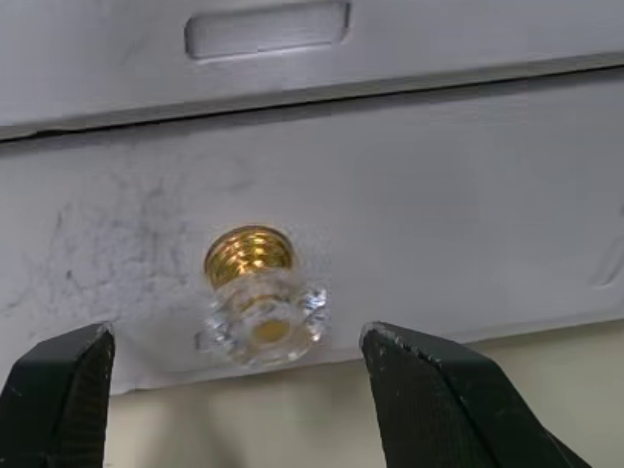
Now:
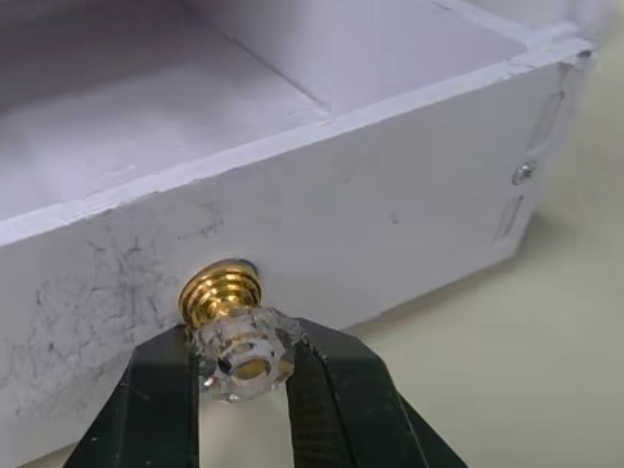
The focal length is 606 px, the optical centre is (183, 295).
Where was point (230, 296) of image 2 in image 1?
moved
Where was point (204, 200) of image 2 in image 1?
moved
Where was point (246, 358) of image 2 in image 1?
moved
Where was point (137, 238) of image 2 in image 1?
moved
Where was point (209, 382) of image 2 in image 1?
on the gripper
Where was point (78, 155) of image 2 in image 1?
hidden
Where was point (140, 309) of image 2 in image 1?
moved
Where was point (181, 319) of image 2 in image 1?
moved
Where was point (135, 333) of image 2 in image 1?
moved
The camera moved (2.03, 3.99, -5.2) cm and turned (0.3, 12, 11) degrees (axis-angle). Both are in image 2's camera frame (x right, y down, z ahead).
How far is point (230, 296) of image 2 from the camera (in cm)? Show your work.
Same point in image 1: it moved, so can't triangulate
Depth: about 9.2 cm
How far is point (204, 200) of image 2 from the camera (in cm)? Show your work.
Same point in image 1: it moved, so can't triangulate
Depth: about 8.5 cm
